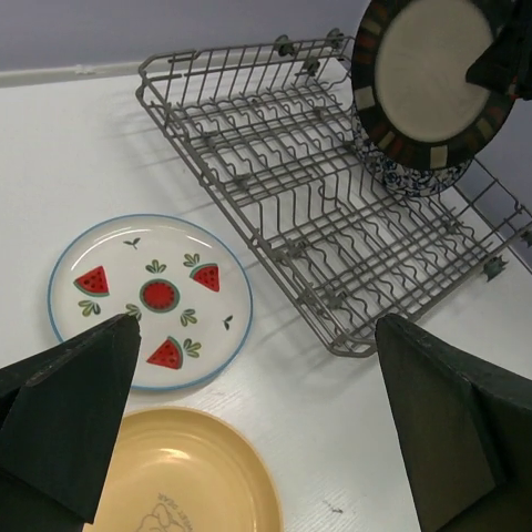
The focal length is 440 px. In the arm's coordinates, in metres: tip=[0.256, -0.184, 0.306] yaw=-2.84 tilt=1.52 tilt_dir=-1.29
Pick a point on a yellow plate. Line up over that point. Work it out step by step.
Yellow plate: at (186, 473)
Going straight down, the gripper lands at: (159, 477)
Offset right in the picture ~ 0.023 m
Offset up in the picture ~ 0.004 m
Picture right, in the arm's axes = (cos(yaw), sin(yaw)) = (cos(-2.84), sin(-2.84)) = (-0.955, -0.297)
Picture up, in the arm's axes = (-sin(yaw), cos(yaw)) = (0.297, -0.955)
Move = offset right * picture right + offset up * picture up = 0.023 * (-0.955, -0.297) + 0.004 * (0.297, -0.955) = (-0.021, -0.011) m
New position = tip + move = (0.256, -0.184) + (-0.021, -0.011) = (0.235, -0.195) m
Distance to move = sqrt((-0.021)**2 + (-0.011)**2) = 0.024 m
Lined up before the move (within 0.02 m)? 0.024 >= 0.02, so no
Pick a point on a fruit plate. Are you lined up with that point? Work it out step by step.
Fruit plate: at (156, 268)
Going straight down, the gripper lands at: (159, 477)
Offset right in the picture ~ -0.035 m
Offset up in the picture ~ 0.209 m
Picture right, in the arm's axes = (cos(yaw), sin(yaw)) = (cos(-2.84), sin(-2.84)) = (-0.955, -0.297)
Picture up, in the arm's axes = (-sin(yaw), cos(yaw)) = (0.297, -0.955)
Move = offset right * picture right + offset up * picture up = -0.035 * (-0.955, -0.297) + 0.209 * (0.297, -0.955) = (0.095, -0.189) m
New position = tip + move = (0.256, -0.184) + (0.095, -0.189) = (0.351, -0.373) m
Distance to move = sqrt(0.095**2 + (-0.189)**2) = 0.212 m
Lined up (within 0.02 m)? 0.212 >= 0.02, so no
